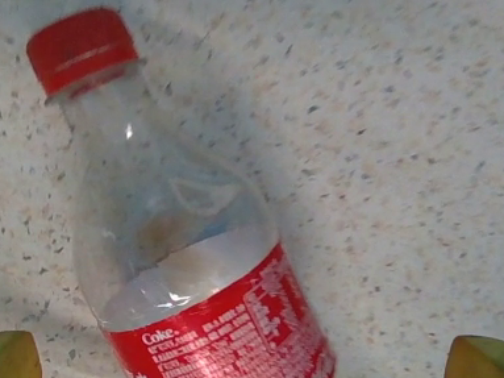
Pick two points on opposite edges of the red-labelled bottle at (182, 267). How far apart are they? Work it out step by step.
Actual span ≈ 6.0 cm
Edge pixels: (92, 309), (275, 226)
Span in pixels = sqrt((275 - 92)^2 + (309 - 226)^2) = 201 px
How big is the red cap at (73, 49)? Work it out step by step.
Actual span ≈ 2.9 cm
Edge pixels: (33, 67), (126, 27)
Span in pixels = sqrt((126 - 33)^2 + (67 - 27)^2) = 101 px
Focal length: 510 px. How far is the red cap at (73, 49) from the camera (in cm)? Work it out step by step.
Distance from the camera = focal length * actual span / span in pixels = 510 * 2.9 / 101 = 14.6 cm
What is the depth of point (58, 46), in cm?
14.0
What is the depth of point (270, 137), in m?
0.202
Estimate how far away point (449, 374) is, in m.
0.092
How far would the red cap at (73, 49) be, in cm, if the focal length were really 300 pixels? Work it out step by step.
Distance from the camera = focal length * actual span / span in pixels = 300 * 2.9 / 101 = 8.6 cm
